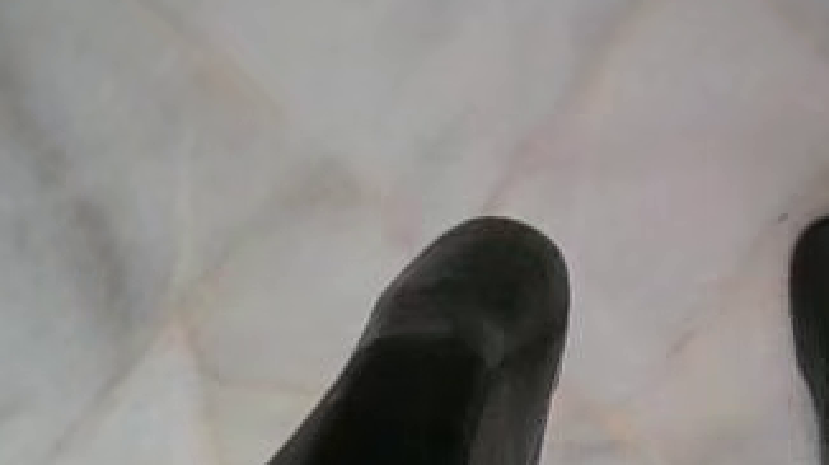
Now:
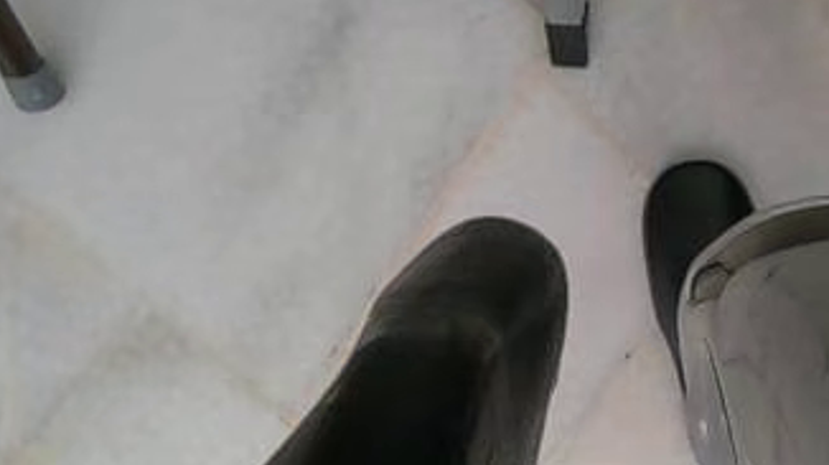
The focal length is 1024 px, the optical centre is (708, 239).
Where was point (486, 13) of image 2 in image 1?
out of view
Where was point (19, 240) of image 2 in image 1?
[203, 83]
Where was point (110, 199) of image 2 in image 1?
[289, 46]
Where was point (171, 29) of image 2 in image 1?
out of view
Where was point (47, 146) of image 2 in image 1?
out of view
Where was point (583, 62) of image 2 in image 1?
out of view
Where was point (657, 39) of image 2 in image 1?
out of view
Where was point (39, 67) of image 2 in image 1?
out of view
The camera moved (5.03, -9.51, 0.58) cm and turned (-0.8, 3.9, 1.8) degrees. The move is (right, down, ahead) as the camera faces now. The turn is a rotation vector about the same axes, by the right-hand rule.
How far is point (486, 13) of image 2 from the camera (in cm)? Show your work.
In image 1: out of view, so can't triangulate
Depth ≈ 59.9 cm
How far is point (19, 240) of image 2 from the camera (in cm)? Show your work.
In image 1: (203, 83)
Lens distortion: too large to triangulate
Depth ≈ 59.8 cm
